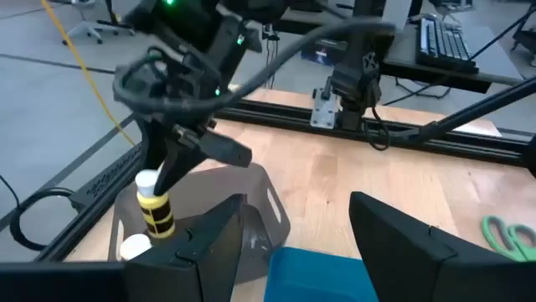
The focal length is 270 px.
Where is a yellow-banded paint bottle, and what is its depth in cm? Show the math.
Pixel: (155, 205)
Edge pixels: (142, 207), (168, 199)
Size in pixels = sqrt((168 - 142)**2 + (207 - 199)**2) = 27 px
Physical size ~ 3.0 cm
Distance = focal length * physical size / size in pixels = 270 * 3.0 / 27 = 30.0 cm
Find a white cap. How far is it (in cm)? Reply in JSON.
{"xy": [136, 243], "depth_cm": 26.3}
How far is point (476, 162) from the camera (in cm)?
54.5
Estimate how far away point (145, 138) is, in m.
0.31
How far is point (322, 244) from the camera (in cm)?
38.9
